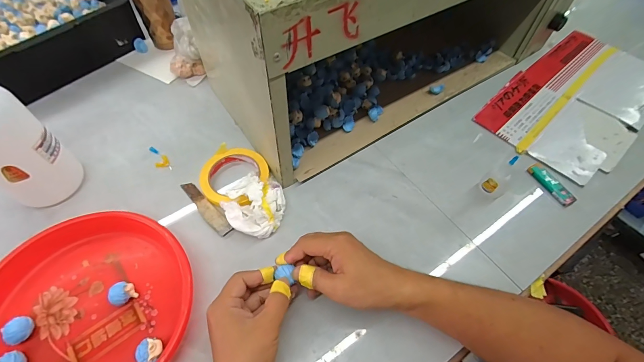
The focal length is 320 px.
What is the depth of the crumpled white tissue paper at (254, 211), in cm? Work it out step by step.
Edges: (220, 204), (286, 204)
True size ≈ 9.7 cm
Size in the image = 286 - 220 = 66 px
Distance = focal length * true size / size in the image = 320 * 9.7 / 66 = 47.0 cm
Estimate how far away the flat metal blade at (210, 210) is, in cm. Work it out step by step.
Edges: (187, 183), (227, 233)
True size ≈ 9.8 cm
Size in the image = sqrt((227 - 187)^2 + (233 - 183)^2) = 64 px
Distance = focal length * true size / size in the image = 320 * 9.8 / 64 = 49.0 cm
